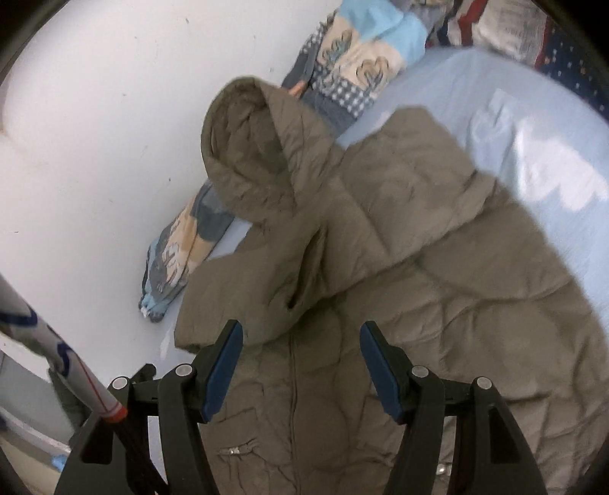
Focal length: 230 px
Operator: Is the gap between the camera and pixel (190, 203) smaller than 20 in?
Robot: no
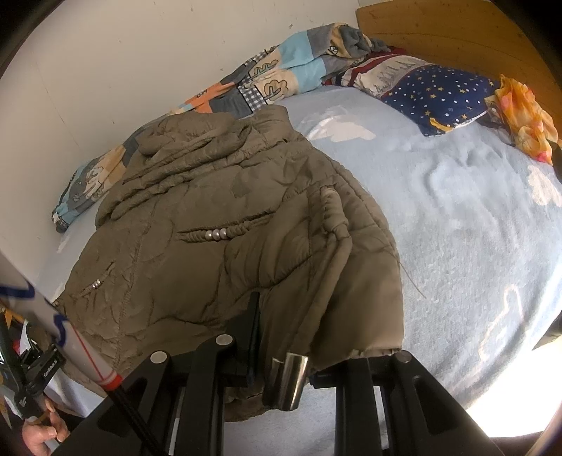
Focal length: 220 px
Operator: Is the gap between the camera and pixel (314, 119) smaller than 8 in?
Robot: no
